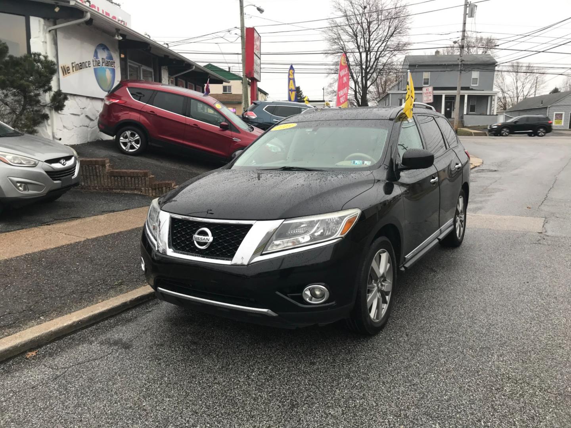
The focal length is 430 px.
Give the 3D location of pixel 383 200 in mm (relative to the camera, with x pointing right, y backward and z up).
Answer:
(750, -3295, 104)

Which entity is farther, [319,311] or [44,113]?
[44,113]

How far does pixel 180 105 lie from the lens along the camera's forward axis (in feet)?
34.1

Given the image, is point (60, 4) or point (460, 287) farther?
point (60, 4)

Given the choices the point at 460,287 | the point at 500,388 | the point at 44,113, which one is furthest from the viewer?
the point at 44,113

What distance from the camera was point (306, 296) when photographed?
2781 mm

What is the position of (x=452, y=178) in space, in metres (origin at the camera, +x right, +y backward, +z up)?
(1.96, -5.06, 0.42)

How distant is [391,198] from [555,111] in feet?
190

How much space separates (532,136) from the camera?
113ft

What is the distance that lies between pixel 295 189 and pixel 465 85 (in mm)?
49768

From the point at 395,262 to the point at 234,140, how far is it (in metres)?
7.51

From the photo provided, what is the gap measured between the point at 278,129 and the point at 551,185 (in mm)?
10168

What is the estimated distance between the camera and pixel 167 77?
17594 mm

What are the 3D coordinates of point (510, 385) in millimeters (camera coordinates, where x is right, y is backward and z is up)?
(1417, -2717, -1078)

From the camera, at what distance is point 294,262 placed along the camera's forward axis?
2.72 meters

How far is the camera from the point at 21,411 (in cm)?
254

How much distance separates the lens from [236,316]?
2.84m

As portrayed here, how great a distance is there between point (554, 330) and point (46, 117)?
9838 millimetres

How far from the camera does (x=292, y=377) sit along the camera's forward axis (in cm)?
286

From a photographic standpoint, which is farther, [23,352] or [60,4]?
[60,4]

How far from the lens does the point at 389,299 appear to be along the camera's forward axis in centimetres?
348

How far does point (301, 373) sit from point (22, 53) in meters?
10.0

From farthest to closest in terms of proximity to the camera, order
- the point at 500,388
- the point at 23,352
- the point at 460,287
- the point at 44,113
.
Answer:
the point at 44,113 > the point at 460,287 > the point at 23,352 > the point at 500,388
